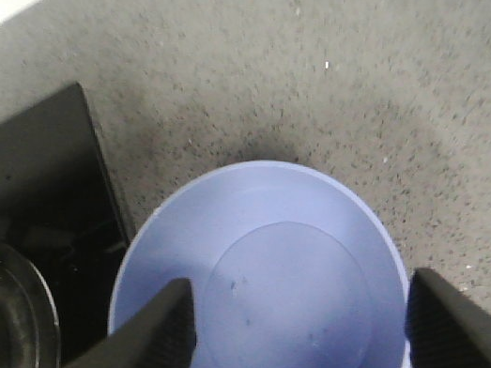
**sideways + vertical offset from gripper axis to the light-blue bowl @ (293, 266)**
left 0.4 centimetres and down 7.7 centimetres

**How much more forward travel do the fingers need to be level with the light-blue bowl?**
14.7 centimetres

